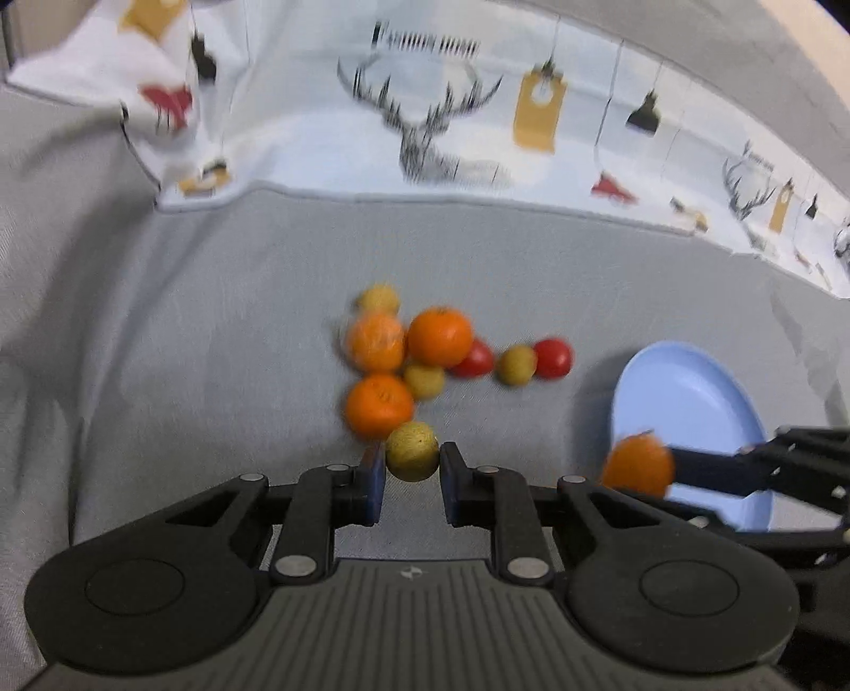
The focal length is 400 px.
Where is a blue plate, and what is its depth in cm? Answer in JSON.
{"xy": [674, 389], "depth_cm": 28.3}
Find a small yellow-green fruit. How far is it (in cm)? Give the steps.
Position in the image: (411, 445)
Edges: (411, 421), (413, 481)
Span in the image = √((413 - 411)² + (481 - 421)²) = 60 px
Real span ≈ 2.3 cm
Distance from the camera = focal length × real span / span in the image = 400 × 2.3 / 60 = 15.3 cm
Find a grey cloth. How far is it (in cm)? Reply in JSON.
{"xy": [169, 358], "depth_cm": 22.7}
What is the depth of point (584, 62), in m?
0.365
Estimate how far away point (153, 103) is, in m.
0.226
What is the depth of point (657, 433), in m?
0.261
